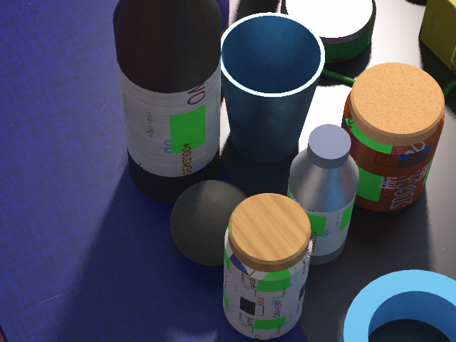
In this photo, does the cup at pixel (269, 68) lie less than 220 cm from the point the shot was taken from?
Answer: yes
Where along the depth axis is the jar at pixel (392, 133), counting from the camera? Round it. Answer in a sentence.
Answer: That's 81 cm.
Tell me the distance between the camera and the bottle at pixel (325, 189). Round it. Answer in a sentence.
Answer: I'd estimate 78 cm.
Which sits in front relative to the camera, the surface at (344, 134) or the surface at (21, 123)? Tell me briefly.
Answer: Closer: the surface at (344, 134)
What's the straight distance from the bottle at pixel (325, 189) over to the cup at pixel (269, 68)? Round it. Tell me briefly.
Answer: 17 cm
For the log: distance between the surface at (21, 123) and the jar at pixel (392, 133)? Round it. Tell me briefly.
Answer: ~33 cm
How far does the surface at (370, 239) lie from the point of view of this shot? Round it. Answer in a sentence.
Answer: It's roughly 88 cm from the lens.
